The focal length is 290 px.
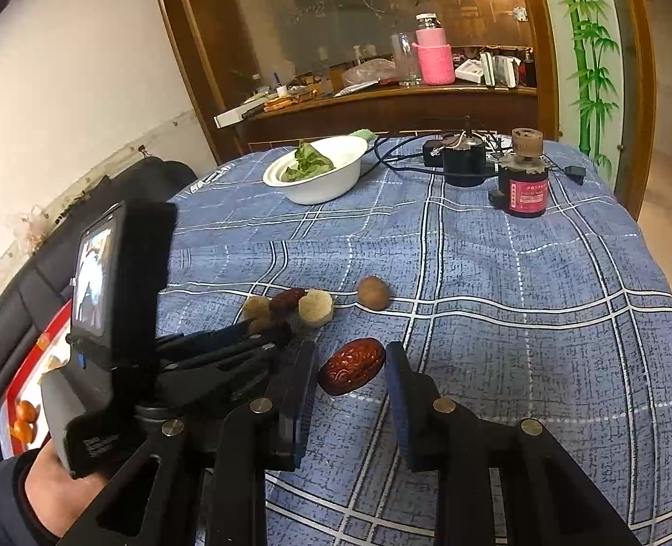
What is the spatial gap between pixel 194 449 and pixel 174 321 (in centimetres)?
25.6

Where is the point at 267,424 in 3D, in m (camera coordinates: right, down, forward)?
(-0.019, 0.041, 0.071)

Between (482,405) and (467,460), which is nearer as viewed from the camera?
(467,460)

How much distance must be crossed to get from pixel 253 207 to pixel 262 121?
27.61 inches

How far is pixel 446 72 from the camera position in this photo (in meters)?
0.53

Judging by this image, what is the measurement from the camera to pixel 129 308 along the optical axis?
0.09 m

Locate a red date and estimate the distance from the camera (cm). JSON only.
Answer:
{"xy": [351, 366], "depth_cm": 11.2}

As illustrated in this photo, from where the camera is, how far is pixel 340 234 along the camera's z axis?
1.027 ft

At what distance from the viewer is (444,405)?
0.07 meters

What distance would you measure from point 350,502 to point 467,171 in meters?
0.35

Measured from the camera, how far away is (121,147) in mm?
1142

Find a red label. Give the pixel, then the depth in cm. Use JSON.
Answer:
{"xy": [523, 191], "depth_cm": 24.2}

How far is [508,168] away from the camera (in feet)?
0.80

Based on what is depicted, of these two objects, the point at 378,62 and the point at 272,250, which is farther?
the point at 378,62

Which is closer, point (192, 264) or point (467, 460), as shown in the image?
point (467, 460)

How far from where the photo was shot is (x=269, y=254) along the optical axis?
31.6cm

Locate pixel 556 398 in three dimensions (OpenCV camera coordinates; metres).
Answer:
(0.127, 0.073, 0.123)

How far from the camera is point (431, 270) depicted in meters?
0.23

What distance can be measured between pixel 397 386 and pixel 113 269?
0.10 m
